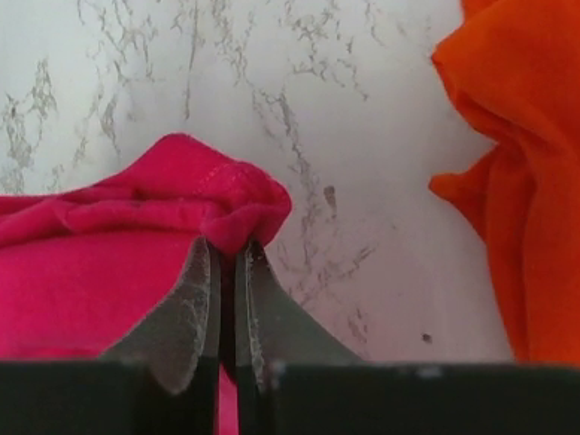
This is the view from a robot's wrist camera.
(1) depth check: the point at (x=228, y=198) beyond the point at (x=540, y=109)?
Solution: No
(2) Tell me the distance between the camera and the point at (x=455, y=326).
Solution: 12.6in
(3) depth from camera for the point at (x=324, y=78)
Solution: 14.1in
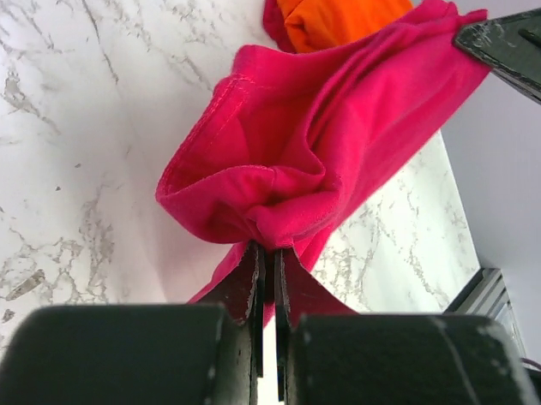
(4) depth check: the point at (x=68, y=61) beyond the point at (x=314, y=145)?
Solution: Yes
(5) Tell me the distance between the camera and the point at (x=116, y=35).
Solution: 11.4in
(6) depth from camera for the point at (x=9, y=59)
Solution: 9.6in
